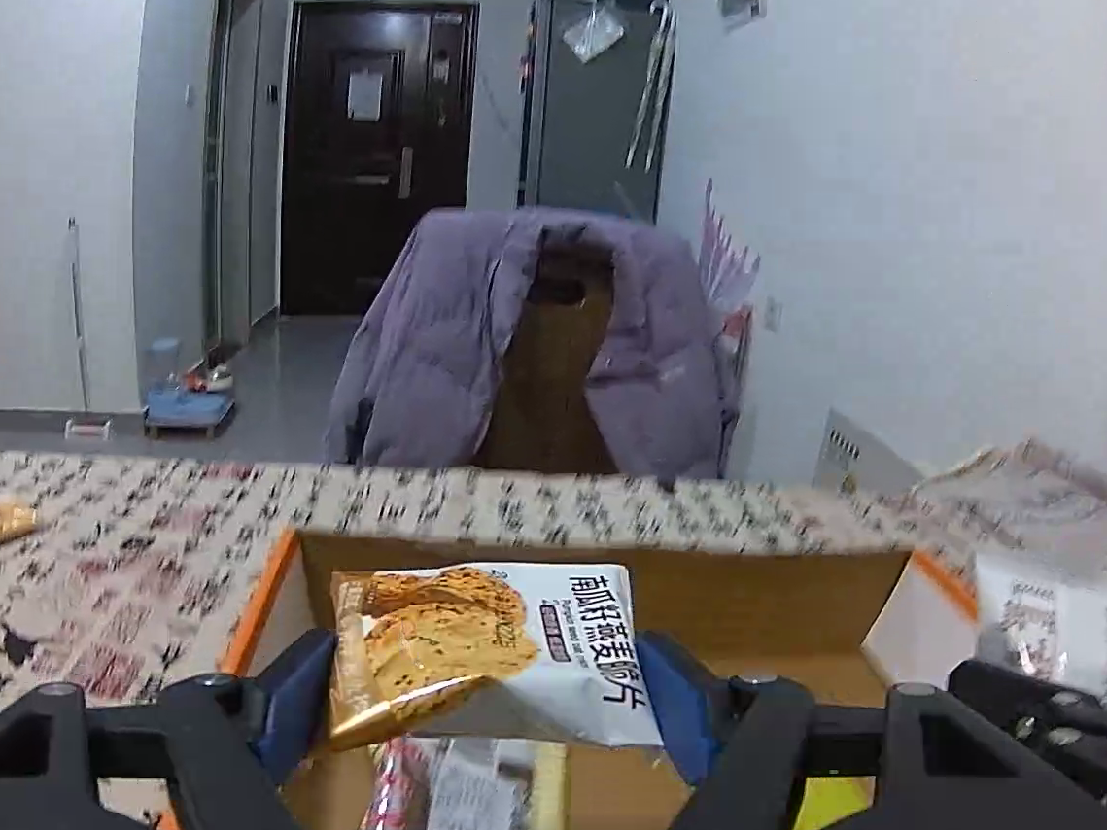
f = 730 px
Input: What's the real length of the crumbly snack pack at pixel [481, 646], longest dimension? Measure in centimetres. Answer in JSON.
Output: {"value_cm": 6.0}
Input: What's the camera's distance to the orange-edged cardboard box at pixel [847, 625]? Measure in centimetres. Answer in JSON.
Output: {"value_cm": 36.5}
